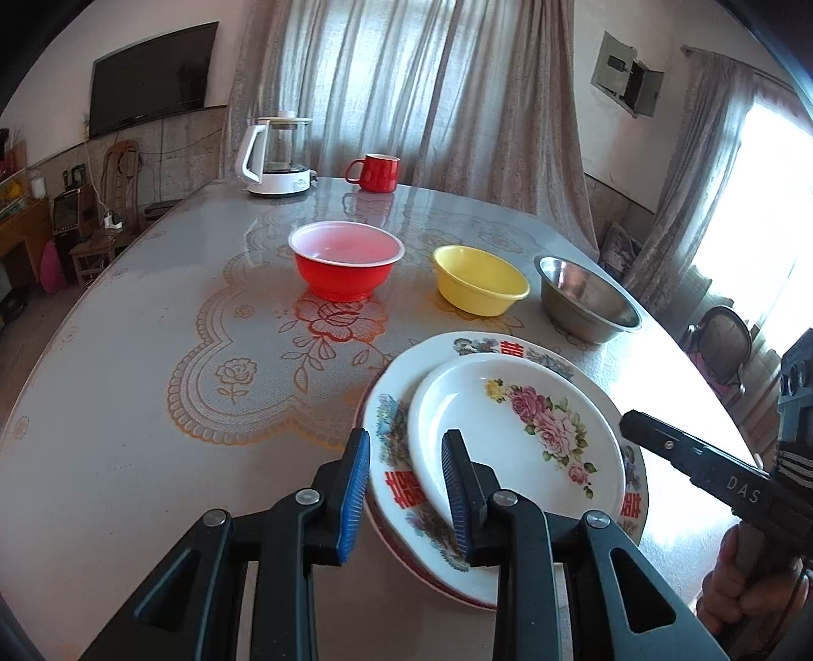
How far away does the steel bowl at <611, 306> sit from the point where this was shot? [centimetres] It's 38.5 centimetres away.
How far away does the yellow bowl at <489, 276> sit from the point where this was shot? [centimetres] It's 37.7 centimetres away.
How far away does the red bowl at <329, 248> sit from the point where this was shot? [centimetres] It's 32.5 centimetres away.
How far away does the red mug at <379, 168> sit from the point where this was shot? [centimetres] It's 60.8 centimetres away.
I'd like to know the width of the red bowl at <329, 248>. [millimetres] Just about 92 millimetres.
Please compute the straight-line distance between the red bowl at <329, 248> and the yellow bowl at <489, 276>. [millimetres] The distance is about 199 millimetres.
